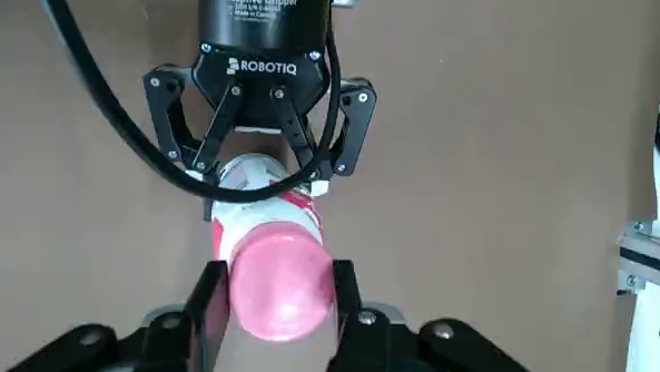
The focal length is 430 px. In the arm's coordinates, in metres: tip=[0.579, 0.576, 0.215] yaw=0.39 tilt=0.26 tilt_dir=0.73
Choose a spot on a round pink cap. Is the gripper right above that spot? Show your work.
Round pink cap: pixel (282, 274)
Where the gripper would land: (280, 273)
Offset right in the picture ≈ 0.001 m
Offset up in the picture ≈ 0.000 m
Picture right, in the arm's axes = (cos(yaw), sin(yaw)) = (cos(0.39), sin(0.39)) = (0.925, 0.380)
Picture up, in the arm's axes = (-sin(yaw), cos(yaw)) = (-0.380, 0.925)
Move = offset right · picture right + offset up · picture up = 0.001 · (0.925, 0.380) + 0.000 · (-0.380, 0.925) = (0.001, 0.000) m
Goal = tip + move = (0.579, 0.576) + (0.001, 0.000) = (0.580, 0.576) m
Distance to move = √(0.001² + 0.000²) = 0.001 m
Lined up (within 0.02 m)? 0.001 < 0.02, so yes
